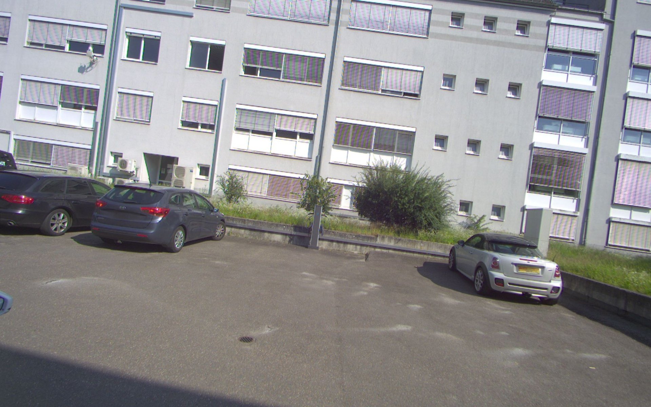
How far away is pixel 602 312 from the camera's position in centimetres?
697

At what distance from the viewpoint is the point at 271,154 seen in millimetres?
17535

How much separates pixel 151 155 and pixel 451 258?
641 inches

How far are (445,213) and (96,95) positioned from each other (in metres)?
21.0

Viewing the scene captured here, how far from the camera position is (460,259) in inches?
374

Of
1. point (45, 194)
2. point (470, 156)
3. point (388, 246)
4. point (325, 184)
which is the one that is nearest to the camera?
point (45, 194)

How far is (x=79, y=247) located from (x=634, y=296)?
11202mm

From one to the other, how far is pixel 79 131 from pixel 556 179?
2492cm

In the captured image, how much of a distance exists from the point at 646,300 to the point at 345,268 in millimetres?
6003

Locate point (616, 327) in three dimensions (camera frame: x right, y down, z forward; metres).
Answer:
(5.22, 1.99, 6.03)

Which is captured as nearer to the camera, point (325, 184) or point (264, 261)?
point (264, 261)

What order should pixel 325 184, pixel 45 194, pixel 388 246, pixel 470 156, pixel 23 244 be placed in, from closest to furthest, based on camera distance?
pixel 23 244
pixel 45 194
pixel 388 246
pixel 325 184
pixel 470 156

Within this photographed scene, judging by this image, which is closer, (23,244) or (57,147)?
(23,244)

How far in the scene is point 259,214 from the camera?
12492mm

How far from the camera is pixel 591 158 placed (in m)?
17.1

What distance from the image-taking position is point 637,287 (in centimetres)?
699

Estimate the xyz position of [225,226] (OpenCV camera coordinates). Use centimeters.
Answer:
(-324, 43, 1071)

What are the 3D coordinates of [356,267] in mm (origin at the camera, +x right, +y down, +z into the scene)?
(804, 1439, 9081)

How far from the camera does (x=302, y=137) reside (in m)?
20.9

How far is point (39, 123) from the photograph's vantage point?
17638mm

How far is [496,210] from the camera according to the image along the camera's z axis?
17548mm

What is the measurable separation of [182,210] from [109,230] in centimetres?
158

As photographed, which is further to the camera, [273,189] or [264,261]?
[273,189]
